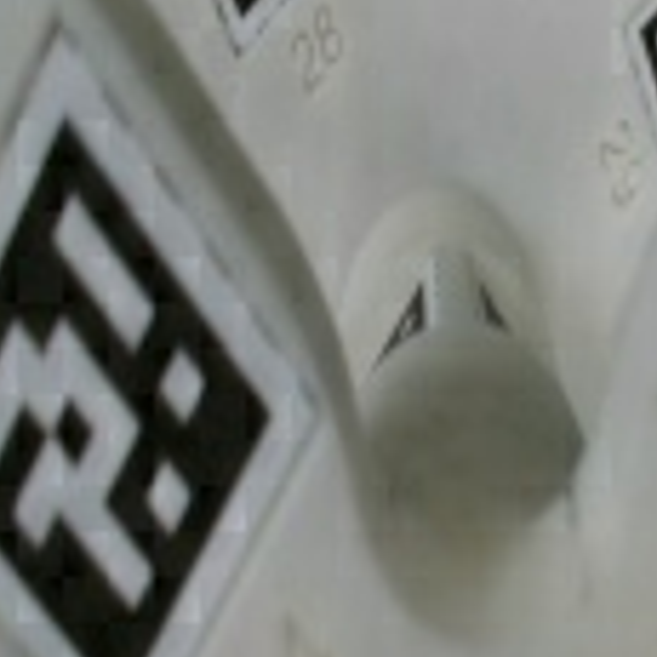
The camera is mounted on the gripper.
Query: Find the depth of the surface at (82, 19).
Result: approx. 70 millimetres
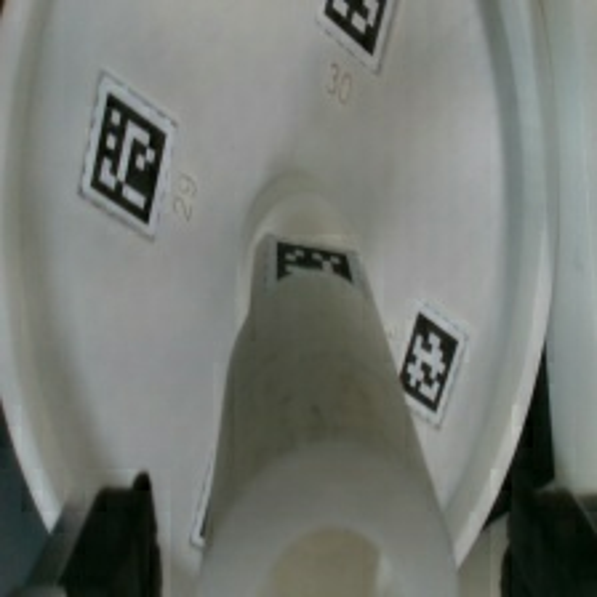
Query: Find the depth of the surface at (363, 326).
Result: approx. 82 millimetres
